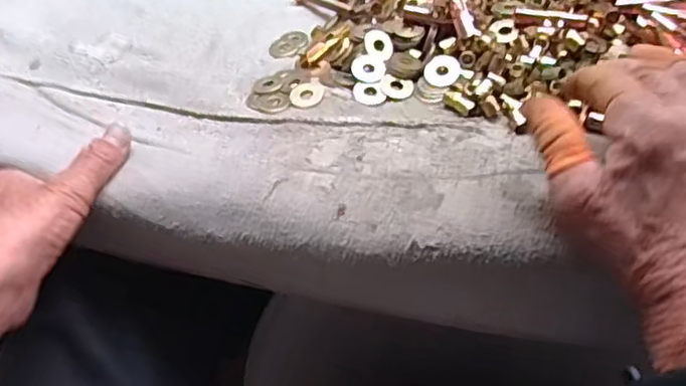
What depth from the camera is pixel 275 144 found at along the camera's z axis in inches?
15.35

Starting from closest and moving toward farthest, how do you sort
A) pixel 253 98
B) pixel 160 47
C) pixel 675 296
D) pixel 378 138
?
pixel 675 296, pixel 378 138, pixel 253 98, pixel 160 47

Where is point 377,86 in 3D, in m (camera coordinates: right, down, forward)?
(0.022, -0.068, 0.418)

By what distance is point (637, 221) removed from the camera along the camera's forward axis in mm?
276

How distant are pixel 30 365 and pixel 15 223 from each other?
0.350ft

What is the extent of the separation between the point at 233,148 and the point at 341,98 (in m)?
0.076

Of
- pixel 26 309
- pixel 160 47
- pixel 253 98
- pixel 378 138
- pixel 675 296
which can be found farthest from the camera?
pixel 160 47

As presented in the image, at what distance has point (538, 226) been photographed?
12.97 inches

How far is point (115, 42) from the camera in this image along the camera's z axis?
0.482 m

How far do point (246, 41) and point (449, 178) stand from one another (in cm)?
20.2

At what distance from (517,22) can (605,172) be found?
0.546 ft

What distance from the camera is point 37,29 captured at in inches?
19.80

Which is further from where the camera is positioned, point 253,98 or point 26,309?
point 253,98

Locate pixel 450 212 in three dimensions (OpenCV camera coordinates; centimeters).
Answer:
(5.6, 1.0, 34.2)

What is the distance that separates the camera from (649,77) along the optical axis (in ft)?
0.997

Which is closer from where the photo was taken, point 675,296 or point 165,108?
point 675,296

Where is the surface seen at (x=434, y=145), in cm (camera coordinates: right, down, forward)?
(5.3, -2.8, 38.0)

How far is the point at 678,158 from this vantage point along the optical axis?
0.270 metres

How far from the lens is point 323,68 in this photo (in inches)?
17.49

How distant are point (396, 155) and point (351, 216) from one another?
0.050 meters

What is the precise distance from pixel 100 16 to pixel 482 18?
293 mm

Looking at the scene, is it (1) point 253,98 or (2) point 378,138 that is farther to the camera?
(1) point 253,98

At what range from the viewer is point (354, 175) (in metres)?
0.367
